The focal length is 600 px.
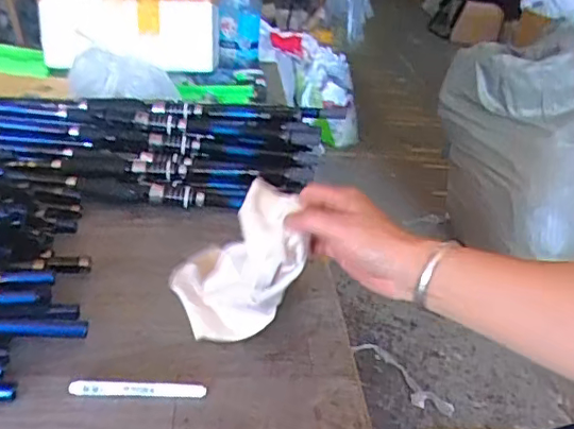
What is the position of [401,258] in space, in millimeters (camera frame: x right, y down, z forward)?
(90, 35, 476)

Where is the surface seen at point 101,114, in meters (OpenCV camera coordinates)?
(-0.267, -0.144, 0.865)

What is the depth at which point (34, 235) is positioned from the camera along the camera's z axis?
68.8 centimetres

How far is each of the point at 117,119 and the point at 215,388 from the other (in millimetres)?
466

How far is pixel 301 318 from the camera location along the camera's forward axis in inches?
26.11

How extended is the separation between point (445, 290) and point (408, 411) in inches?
49.35

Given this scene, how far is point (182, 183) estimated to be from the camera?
842 mm

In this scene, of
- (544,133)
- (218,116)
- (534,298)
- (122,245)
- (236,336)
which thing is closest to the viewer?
(534,298)

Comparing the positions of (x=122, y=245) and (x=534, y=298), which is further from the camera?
(x=122, y=245)

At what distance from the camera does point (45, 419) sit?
0.52 meters

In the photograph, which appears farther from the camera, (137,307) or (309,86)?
(309,86)

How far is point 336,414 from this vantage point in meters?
0.55

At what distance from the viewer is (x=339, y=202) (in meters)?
0.50

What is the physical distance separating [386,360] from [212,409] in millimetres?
1262

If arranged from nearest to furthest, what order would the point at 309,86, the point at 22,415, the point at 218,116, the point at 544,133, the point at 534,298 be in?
the point at 534,298
the point at 22,415
the point at 218,116
the point at 544,133
the point at 309,86

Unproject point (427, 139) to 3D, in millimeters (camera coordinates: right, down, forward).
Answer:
(643, -342, 2749)

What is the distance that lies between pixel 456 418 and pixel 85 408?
4.226ft

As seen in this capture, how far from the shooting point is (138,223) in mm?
795

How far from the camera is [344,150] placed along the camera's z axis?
2770 mm

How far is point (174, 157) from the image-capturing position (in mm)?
865

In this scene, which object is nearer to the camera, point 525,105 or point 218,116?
point 218,116

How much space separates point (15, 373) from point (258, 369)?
0.22 m

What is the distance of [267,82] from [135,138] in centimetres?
44.3
